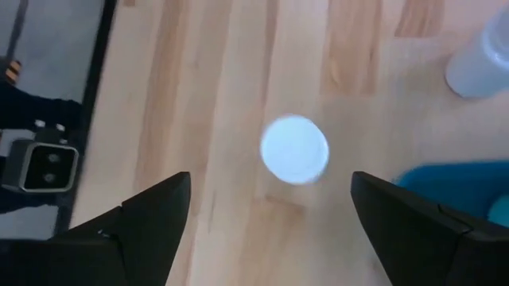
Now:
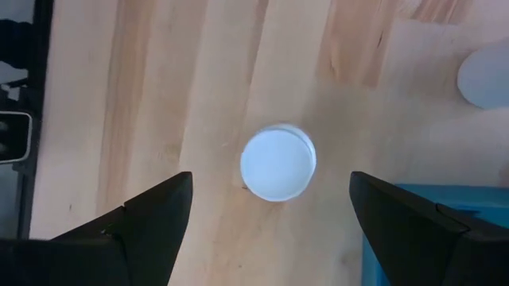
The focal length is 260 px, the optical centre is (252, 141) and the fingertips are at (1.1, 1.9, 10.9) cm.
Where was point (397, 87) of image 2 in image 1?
[393, 92]
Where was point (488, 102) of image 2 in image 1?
[477, 91]
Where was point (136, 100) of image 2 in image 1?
[167, 129]
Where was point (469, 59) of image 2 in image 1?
[454, 59]
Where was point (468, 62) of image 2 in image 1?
[453, 61]
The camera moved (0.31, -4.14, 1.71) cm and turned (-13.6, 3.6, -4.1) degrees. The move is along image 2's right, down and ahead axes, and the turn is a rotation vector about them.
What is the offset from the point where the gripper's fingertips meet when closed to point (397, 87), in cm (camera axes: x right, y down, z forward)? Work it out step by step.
Same point in image 1: (393, 92)
Lens distortion: small
With the camera's turn undone = (393, 92) rotated by (13.6, -3.6, 4.1) degrees = (387, 37)
Disparity in y = 37 − 87 = -50 px
Pixels from centre = 37 − 141 = -104 px
Depth = (focal length × move down − pixels from centre × move ahead) ÷ disparity = (260 × (-4.14) − (-104) × 1.71) ÷ (-50) = (-1076.4 − (-177.84)) ÷ (-50) = -898.56 ÷ (-50) = 18.0 cm
Right of the camera = (x − centre x) × depth ÷ focal length = (397 − 252) × 18.0 ÷ 260 = 10.0 cm
Down from the camera = (y − centre y) × depth ÷ focal length = (87 − 141) × 18.0 ÷ 260 = -3.7 cm
From the fingertips = (right, down, depth) − fingertips = (10.0, -3.7, 18.0) − (1.1, 1.9, 10.9) = (8.9, -5.6, 7.1) cm
Would the fingertips close on that exact spot? no
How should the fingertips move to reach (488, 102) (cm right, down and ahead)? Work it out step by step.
Same point in image 1: (477, 91)
Lens distortion: small
With the camera's turn undone = (477, 91) rotated by (13.6, -3.6, 4.1) degrees = (469, 44)
Disparity in y = 44 − 102 = -58 px
Pixels from centre = 44 − 141 = -97 px
Depth = (focal length × move down − pixels from centre × move ahead) ÷ disparity = (260 × (-4.14) − (-97) × 1.71) ÷ (-58) = (-1076.4 − (-165.87)) ÷ (-58) = -910.53 ÷ (-58) = 15.7 cm
Right of the camera ≈ 14.5 cm
Down from the camera ≈ -2.4 cm
From the fingertips = (right, down, depth) − fingertips = (14.5, -2.4, 15.7) − (1.1, 1.9, 10.9) = (13.4, -4.3, 4.8) cm
Would the fingertips close on that exact spot? no
